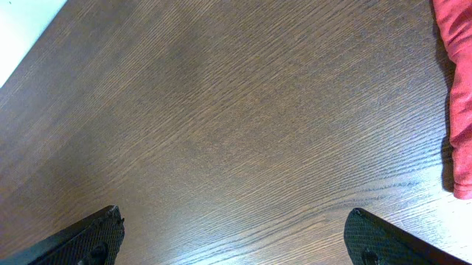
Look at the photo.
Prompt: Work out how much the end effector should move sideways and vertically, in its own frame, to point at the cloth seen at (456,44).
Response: Right by 18.6 centimetres, then up by 5.5 centimetres.

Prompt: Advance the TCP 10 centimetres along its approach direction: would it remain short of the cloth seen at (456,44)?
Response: Yes.

